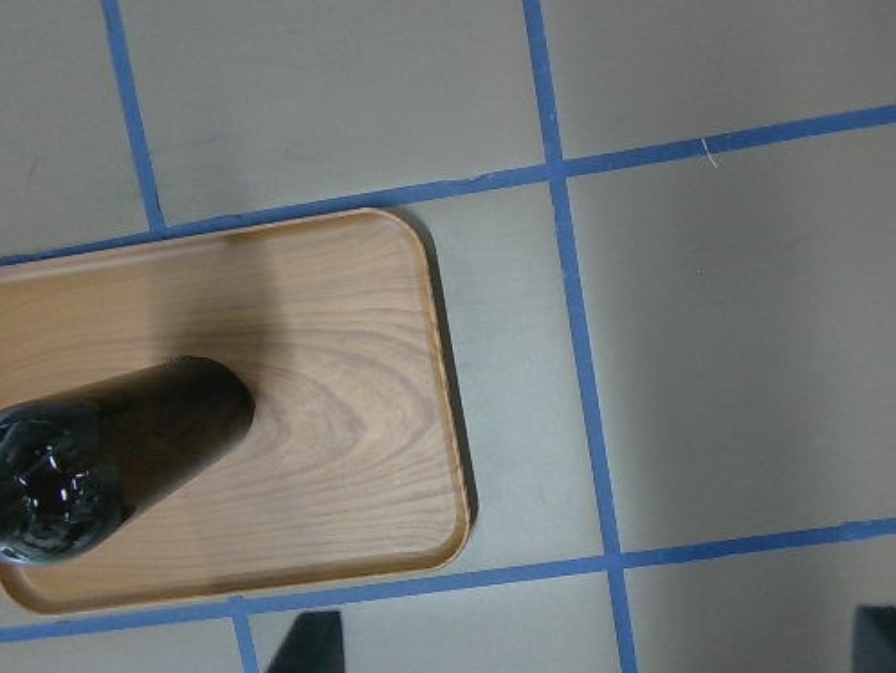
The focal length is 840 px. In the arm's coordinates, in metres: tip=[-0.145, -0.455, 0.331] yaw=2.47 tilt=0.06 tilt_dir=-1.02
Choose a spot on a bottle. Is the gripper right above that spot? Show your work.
Bottle: pixel (91, 471)
Where the gripper would land: (586, 372)
Offset right in the image ≈ -0.213 m
Offset up in the image ≈ -0.017 m
Image right, in the arm's axes = (cos(yaw), sin(yaw)) = (cos(2.47), sin(2.47)) = (-0.783, 0.622)
Image up, in the arm's axes = (-sin(yaw), cos(yaw)) = (-0.622, -0.783)
Move = offset right · image right + offset up · image up = -0.213 · (-0.783, 0.622) + (-0.017) · (-0.622, -0.783) = (0.177, -0.119) m
Target = tip + move = (-0.145, -0.455) + (0.177, -0.119) = (0.032, -0.574) m
Length of the move = √(0.177² + (-0.119)²) = 0.213 m
Lined up (within 0.02 m)? 0.213 ≥ 0.02, so no
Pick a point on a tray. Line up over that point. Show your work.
Tray: pixel (343, 345)
Where the gripper would land: (586, 372)
Offset right in the image ≈ -0.147 m
Offset up in the image ≈ 0.019 m
Image right, in the arm's axes = (cos(yaw), sin(yaw)) = (cos(2.47), sin(2.47)) = (-0.783, 0.622)
Image up, in the arm's axes = (-sin(yaw), cos(yaw)) = (-0.622, -0.783)
Move = offset right · image right + offset up · image up = -0.147 · (-0.783, 0.622) + 0.019 · (-0.622, -0.783) = (0.103, -0.106) m
Target = tip + move = (-0.145, -0.455) + (0.103, -0.106) = (-0.042, -0.561) m
Length of the move = √(0.103² + (-0.106)²) = 0.148 m
Lined up to begin with (within 0.02 m)? 0.148 ≥ 0.02, so no
